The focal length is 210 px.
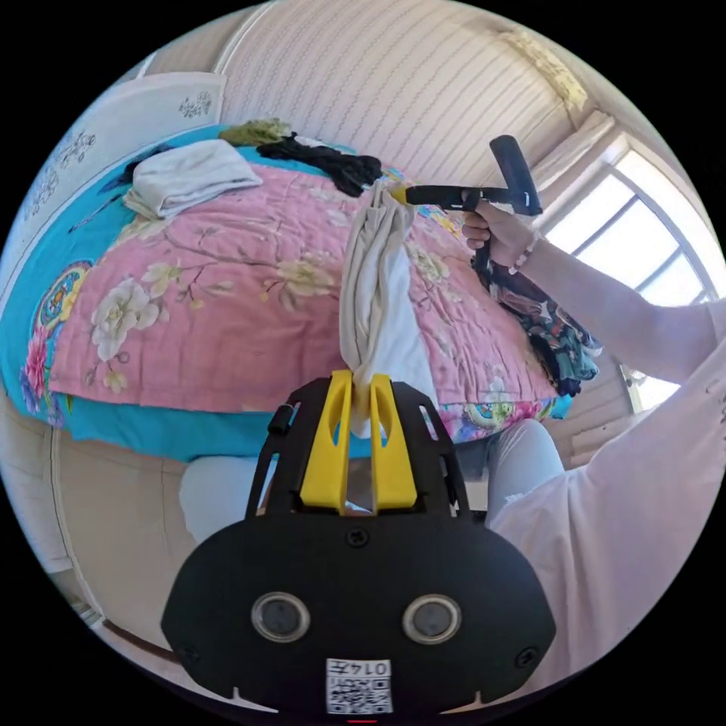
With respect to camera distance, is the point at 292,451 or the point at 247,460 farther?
the point at 247,460

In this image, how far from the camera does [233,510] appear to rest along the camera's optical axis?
181 mm

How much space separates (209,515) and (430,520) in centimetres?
25.7

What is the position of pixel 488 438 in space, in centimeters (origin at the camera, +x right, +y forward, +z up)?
(39.7, 59.0, -21.6)

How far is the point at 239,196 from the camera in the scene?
356 millimetres

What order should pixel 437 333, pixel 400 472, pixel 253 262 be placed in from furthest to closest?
pixel 437 333, pixel 253 262, pixel 400 472

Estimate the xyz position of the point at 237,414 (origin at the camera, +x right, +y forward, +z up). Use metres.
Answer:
(-0.152, 0.227, -0.054)

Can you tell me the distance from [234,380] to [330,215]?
1.604 ft

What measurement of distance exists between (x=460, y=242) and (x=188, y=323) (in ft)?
3.680

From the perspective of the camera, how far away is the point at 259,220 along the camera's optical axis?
13.60 inches

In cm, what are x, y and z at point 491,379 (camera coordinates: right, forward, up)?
(31.2, 46.6, -2.2)

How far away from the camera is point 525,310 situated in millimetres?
712

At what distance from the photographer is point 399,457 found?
7.4 centimetres

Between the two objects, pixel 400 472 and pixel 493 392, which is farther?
pixel 493 392

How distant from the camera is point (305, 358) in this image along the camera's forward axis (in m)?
0.282

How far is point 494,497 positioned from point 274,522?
527mm

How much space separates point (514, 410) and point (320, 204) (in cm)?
79.6

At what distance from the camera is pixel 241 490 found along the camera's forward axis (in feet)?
0.658

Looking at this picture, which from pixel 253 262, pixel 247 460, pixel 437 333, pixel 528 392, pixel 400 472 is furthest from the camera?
pixel 528 392

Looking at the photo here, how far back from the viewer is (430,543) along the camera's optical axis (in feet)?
0.142

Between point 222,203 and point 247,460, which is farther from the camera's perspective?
point 222,203

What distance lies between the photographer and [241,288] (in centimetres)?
27.2

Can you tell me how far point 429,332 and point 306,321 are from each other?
0.820 feet
